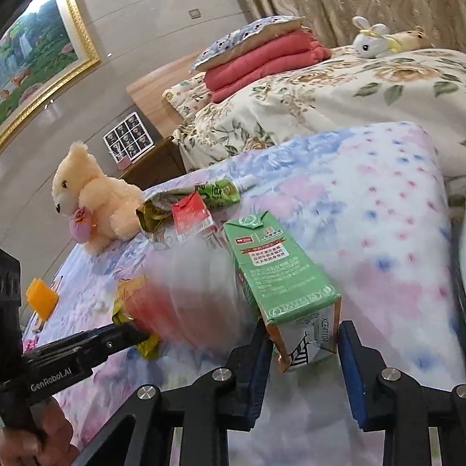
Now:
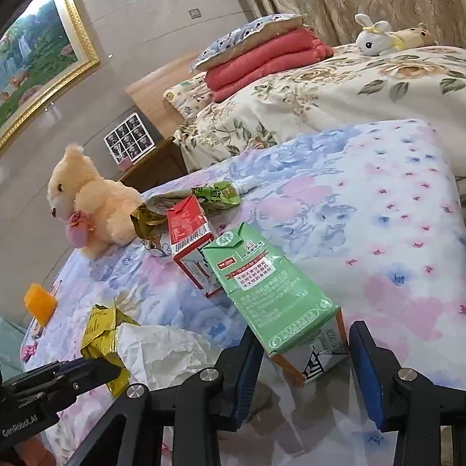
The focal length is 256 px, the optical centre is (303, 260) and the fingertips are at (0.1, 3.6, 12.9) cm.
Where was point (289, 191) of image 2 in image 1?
[285, 189]
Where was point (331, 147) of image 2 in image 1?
[326, 148]
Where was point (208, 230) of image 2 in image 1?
[212, 222]
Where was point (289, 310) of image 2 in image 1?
[294, 289]
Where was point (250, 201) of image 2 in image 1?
[249, 198]
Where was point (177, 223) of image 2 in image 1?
[182, 217]
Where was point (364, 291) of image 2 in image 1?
[353, 277]
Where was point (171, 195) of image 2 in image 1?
[175, 192]
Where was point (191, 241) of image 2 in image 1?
[195, 232]
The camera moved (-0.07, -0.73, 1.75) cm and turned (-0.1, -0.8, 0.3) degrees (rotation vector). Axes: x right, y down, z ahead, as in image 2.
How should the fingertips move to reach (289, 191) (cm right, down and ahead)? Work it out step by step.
In image 1: (285, 189)
Lens distortion: small
Corrected for the turn = (285, 189) rotated by (0.1, 0.8, -0.3) degrees = (288, 189)
Shift in y = 189 - 191 = -2 px, too small to triangulate
Estimated depth ≈ 24.8 cm
Right of the camera ≈ -1.4 cm
Down from the camera ≈ -6.9 cm
Offset = (right, down, depth) - fingertips = (-1.4, -6.9, 24.8) - (0.1, 3.6, 12.9) = (-1.5, -10.5, 11.9) cm
Between the fingers? no
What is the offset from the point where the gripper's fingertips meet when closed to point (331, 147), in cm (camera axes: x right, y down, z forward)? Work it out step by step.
In image 1: (326, 148)
Lens distortion: small
Corrected for the turn = (326, 148) rotated by (0.1, 0.8, -0.3) degrees = (329, 147)
Shift in x = 329 - 331 = -2 px, too small to triangulate
Estimated depth ≈ 28.4 cm
Right of the camera ≈ 3.4 cm
Down from the camera ≈ -13.6 cm
Offset = (right, down, depth) - fingertips = (3.4, -13.6, 28.4) - (0.1, 3.6, 12.9) = (3.3, -17.2, 15.5) cm
Between the fingers? no
